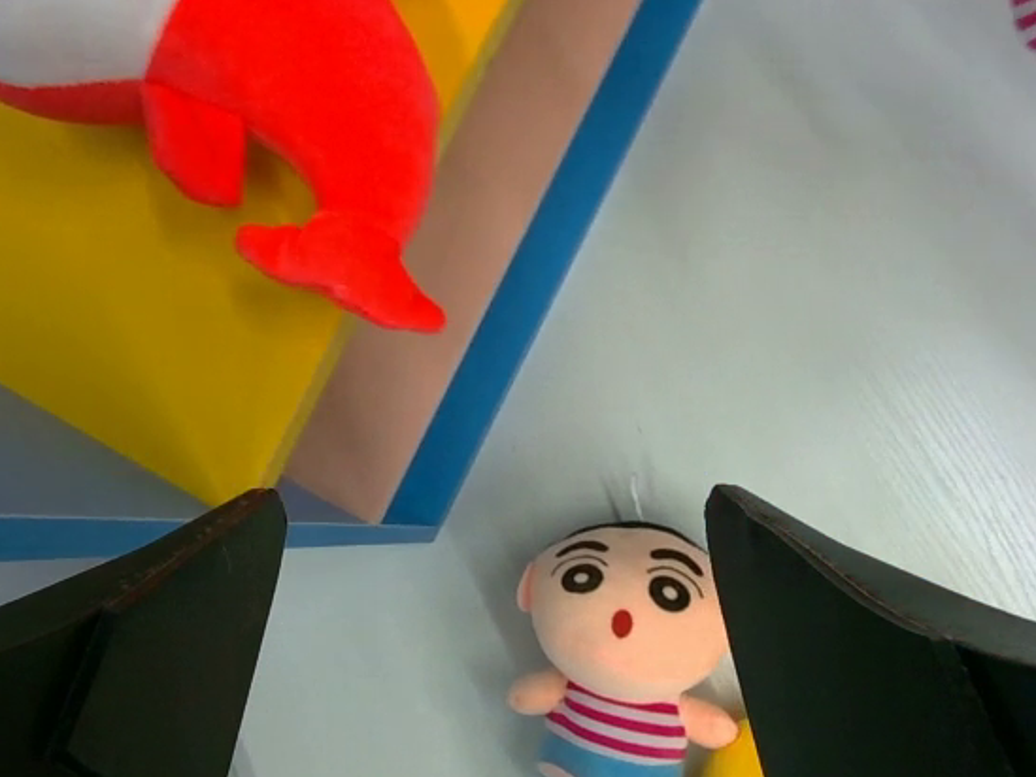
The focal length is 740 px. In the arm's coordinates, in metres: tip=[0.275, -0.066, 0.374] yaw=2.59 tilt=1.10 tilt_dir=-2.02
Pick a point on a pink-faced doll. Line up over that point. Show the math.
Pink-faced doll: pixel (619, 647)
Spot straight below the gripper: (598, 550)
Gap right in the picture ≈ 0.011 m
Gap up in the picture ≈ -0.052 m
Picture right, in the arm's axes = (cos(yaw), sin(yaw)) = (cos(2.59), sin(2.59)) = (-0.852, 0.524)
Picture up, in the arm's axes = (-sin(yaw), cos(yaw)) = (-0.524, -0.852)
Move = gap right × picture right + gap up × picture up = 0.011 × (-0.852, 0.524) + (-0.052) × (-0.524, -0.852) = (0.018, 0.050) m
Goal = tip + move = (0.275, -0.066) + (0.018, 0.050) = (0.293, -0.016) m
Length of the move = √(0.018² + 0.050²) = 0.053 m
Lined up before moving (within 0.02 m)? 0.053 ≥ 0.02, so no
